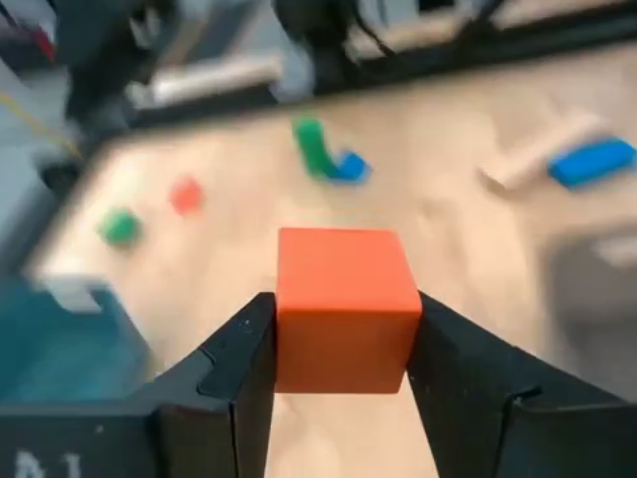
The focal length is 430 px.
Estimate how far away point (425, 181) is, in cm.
42.5
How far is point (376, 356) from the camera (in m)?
0.098
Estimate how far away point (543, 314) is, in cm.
30.6
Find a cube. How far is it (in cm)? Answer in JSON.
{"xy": [349, 300], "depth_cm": 9.3}
